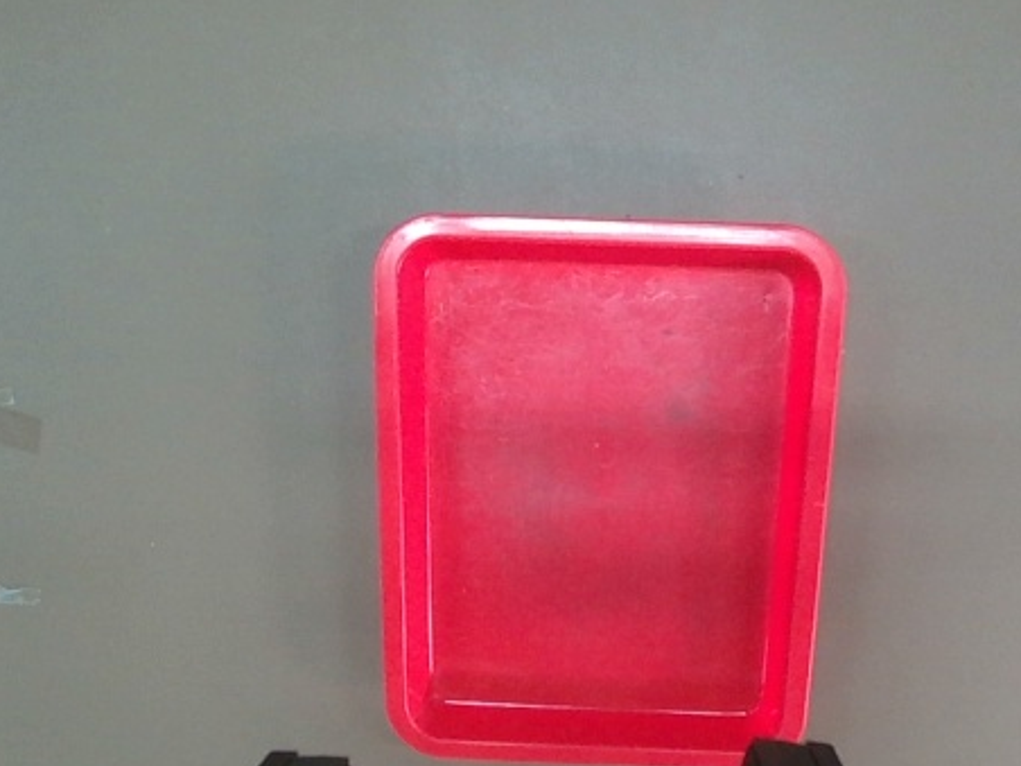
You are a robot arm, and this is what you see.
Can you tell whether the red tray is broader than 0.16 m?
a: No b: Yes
b: Yes
